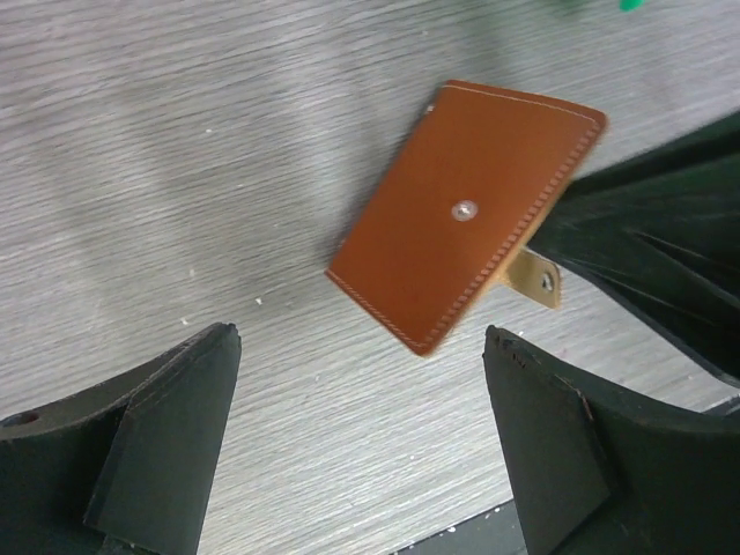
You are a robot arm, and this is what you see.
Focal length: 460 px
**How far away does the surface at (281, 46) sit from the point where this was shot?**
Close to 19.2 centimetres.

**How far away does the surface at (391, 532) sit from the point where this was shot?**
Close to 26.4 centimetres.

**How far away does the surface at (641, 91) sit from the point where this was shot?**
Close to 24.0 centimetres.

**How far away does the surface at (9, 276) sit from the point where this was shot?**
Close to 18.5 centimetres.

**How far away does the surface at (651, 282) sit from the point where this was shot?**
Close to 14.2 centimetres.

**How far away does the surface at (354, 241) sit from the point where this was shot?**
Close to 20.2 centimetres.

